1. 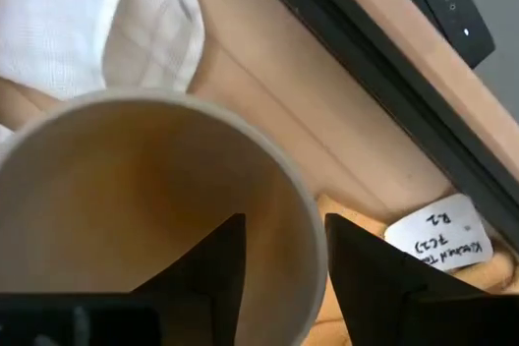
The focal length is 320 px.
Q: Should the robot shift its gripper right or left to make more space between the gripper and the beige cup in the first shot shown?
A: right
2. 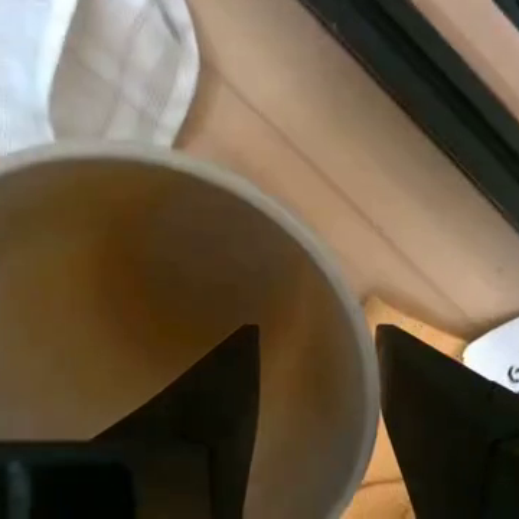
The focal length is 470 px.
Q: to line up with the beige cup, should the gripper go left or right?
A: left
